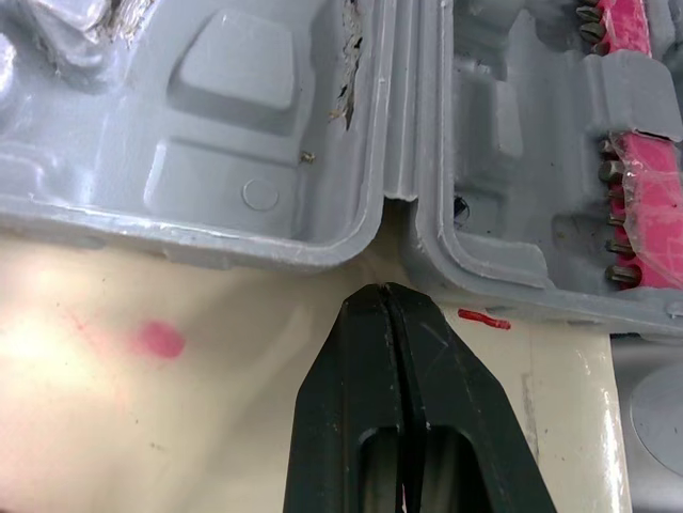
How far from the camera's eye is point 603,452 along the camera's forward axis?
109 mm

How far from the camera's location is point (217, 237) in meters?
0.074

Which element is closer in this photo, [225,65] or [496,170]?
[225,65]

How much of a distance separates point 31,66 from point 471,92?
4.03 inches

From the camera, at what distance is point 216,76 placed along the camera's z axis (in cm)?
9.3

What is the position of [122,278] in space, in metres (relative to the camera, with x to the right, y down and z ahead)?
(-0.044, 0.004, 0.082)

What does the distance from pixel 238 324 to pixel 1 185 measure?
47mm

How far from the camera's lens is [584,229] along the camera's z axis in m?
0.120

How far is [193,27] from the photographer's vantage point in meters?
0.096

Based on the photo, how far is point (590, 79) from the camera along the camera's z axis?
5.03 inches

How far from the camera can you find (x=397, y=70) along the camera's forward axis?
9.8 centimetres

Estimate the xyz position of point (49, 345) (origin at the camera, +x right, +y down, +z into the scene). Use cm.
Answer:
(-5.4, 1.6, 7.6)

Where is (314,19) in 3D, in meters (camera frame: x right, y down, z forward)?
(-0.008, -0.060, 0.106)

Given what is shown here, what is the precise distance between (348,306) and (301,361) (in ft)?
0.055

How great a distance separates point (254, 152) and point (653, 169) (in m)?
0.109

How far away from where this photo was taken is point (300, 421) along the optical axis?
62mm

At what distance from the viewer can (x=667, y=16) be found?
5.67 inches

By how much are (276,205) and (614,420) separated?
0.348 ft

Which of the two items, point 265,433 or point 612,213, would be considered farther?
point 612,213

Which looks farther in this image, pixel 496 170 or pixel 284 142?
pixel 496 170

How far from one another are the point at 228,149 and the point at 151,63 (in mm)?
25
